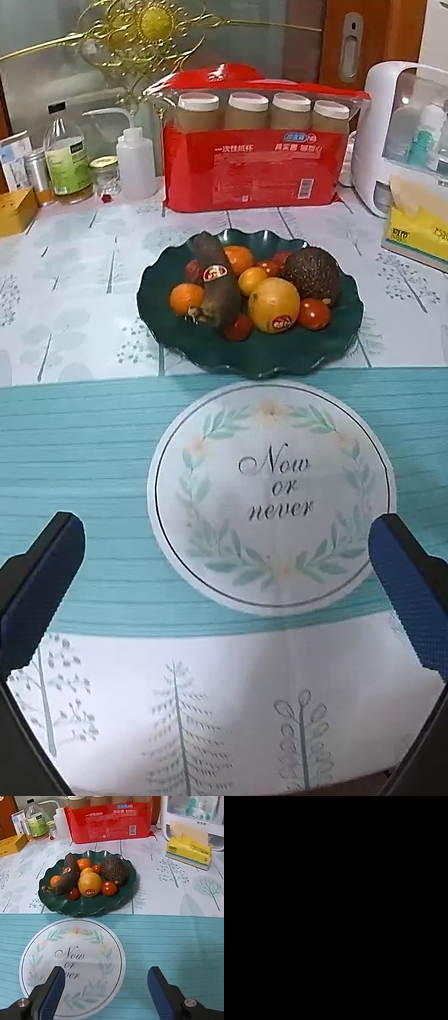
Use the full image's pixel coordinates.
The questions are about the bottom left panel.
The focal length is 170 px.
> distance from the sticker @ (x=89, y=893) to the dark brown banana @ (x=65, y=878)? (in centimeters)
6.2 centimetres.
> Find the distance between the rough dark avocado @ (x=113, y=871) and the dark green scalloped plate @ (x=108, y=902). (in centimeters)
7.1 centimetres.
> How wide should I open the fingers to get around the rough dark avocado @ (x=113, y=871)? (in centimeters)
6.0 centimetres.
